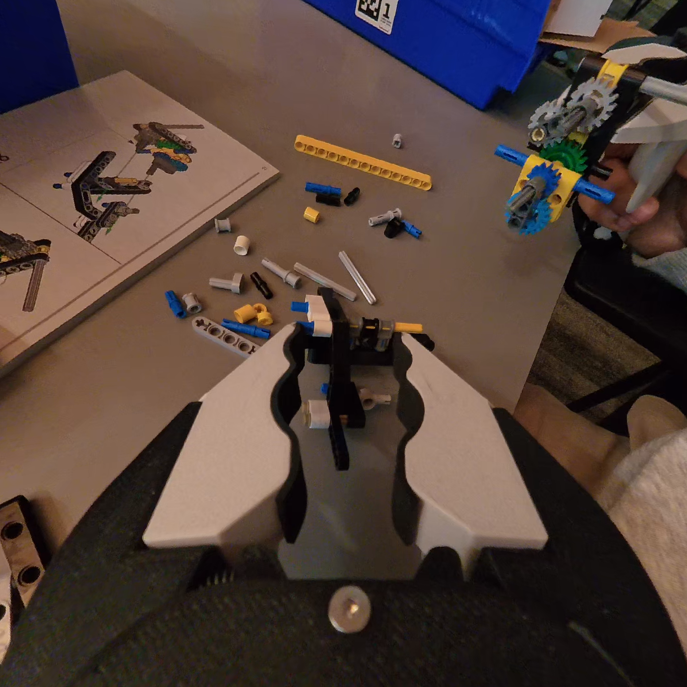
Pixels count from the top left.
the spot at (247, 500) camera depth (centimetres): 6.8
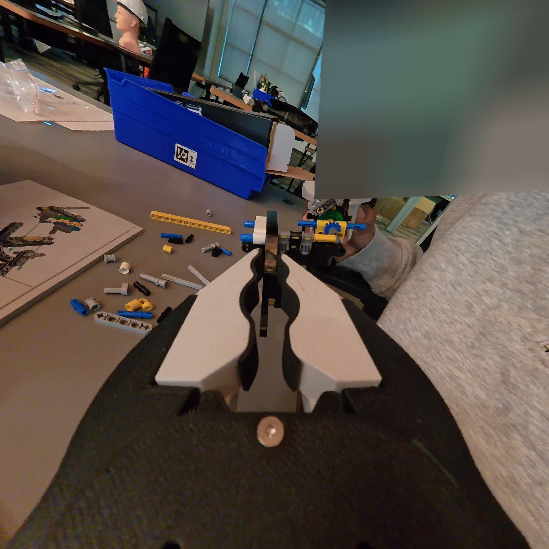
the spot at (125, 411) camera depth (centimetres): 5.7
